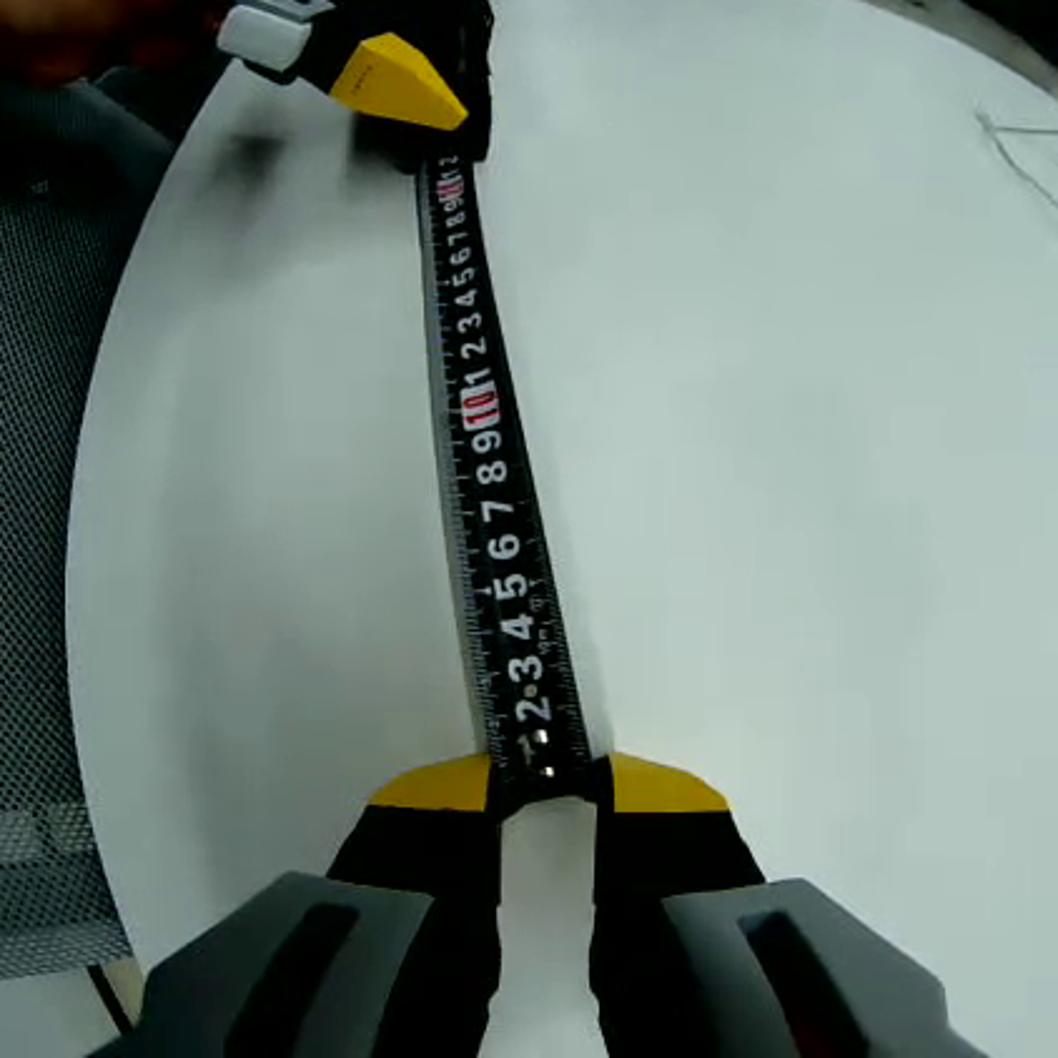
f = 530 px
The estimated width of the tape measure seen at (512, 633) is 0.9 in.
